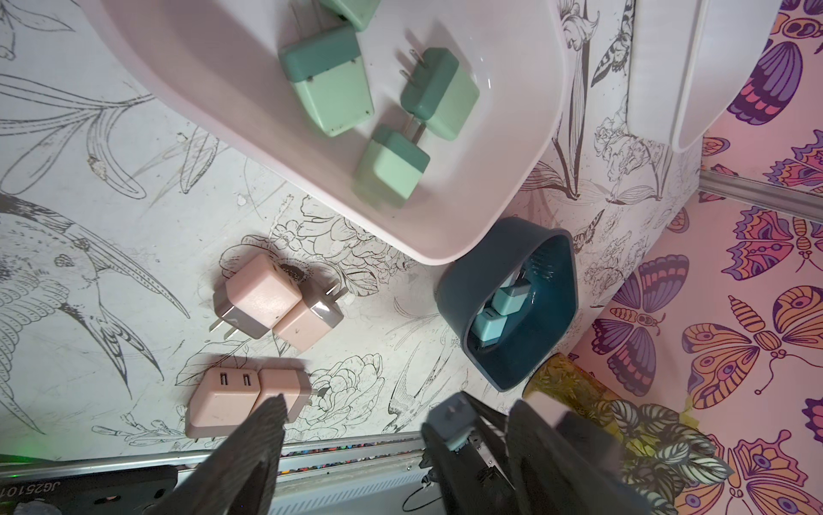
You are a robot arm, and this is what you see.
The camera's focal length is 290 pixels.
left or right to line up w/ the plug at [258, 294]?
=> left
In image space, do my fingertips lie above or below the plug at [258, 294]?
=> below
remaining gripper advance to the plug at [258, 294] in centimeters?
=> 10.2
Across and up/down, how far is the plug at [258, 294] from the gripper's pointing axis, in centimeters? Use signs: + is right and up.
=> [-9.5, -2.4]
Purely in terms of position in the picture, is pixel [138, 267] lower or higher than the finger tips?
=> higher
